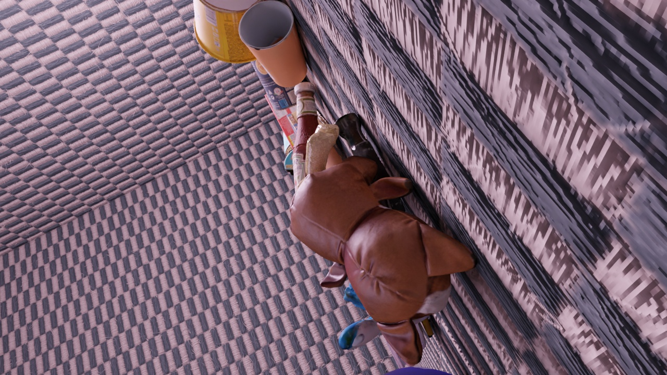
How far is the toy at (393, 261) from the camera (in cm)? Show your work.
Edge pixels: (306, 178), (444, 306)
True size ≈ 18.2 cm
Size in the image = √((444 − 306)² + (306 − 178)²) = 188 px
Focal length ≈ 480 px
Distance from the camera = focal length × true size / size in the image = 480 × 18.2 / 188 = 46.5 cm
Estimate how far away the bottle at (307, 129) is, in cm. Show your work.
Edge pixels: (300, 82), (297, 187)
True size ≈ 17.0 cm
Size in the image = √((300 − 297)² + (187 − 82)²) = 105 px
Distance from the camera = focal length × true size / size in the image = 480 × 17.0 / 105 = 77.7 cm
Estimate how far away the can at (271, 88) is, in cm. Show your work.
Edge pixels: (256, 61), (279, 110)
True size ≈ 9.8 cm
Size in the image = √((279 − 256)² + (110 − 61)²) = 54 px
Distance from the camera = focal length × true size / size in the image = 480 × 9.8 / 54 = 87.1 cm
